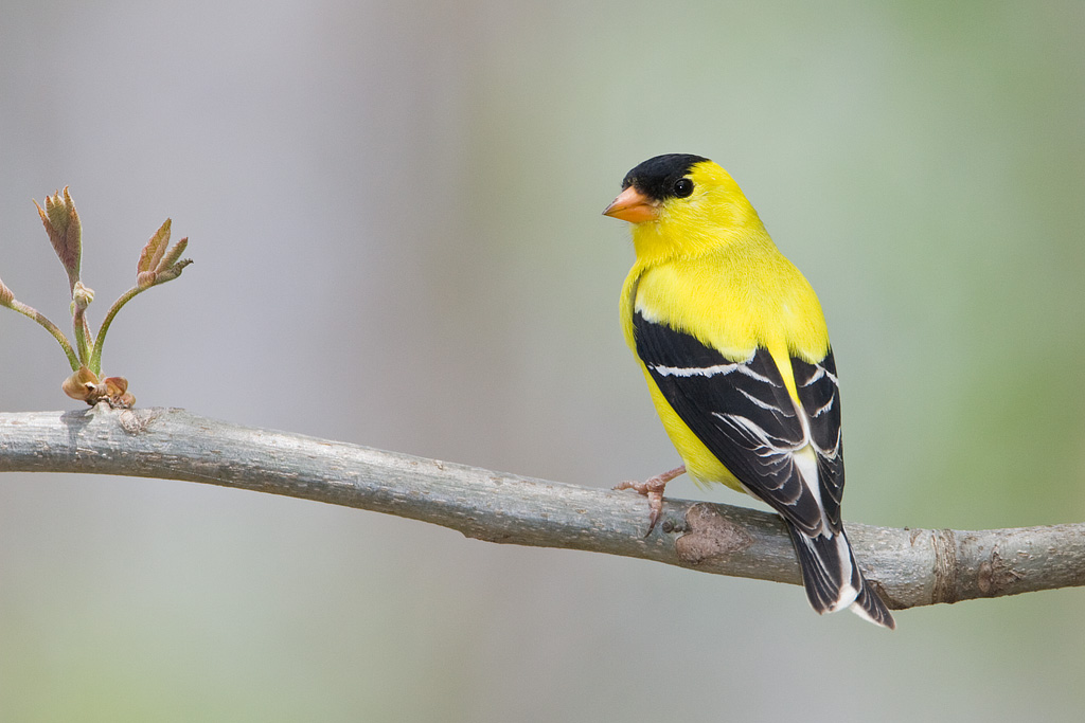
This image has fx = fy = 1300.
What's the actual width across the american goldfinch at (x=736, y=365)? A rough figure will do. Answer in a sentence. The span of the american goldfinch at (x=736, y=365) from edge to edge is 44 millimeters.
How far away does the american goldfinch at (x=736, y=365) sit from the point where this was shot? A rough figure will do. Answer in a sentence. Relative to the camera, the american goldfinch at (x=736, y=365) sits at a depth of 298 millimeters.
Can you estimate how long the american goldfinch at (x=736, y=365) is? A rough figure will do. Answer in a sentence. The true length of the american goldfinch at (x=736, y=365), not its pixel size, is 120 millimeters.
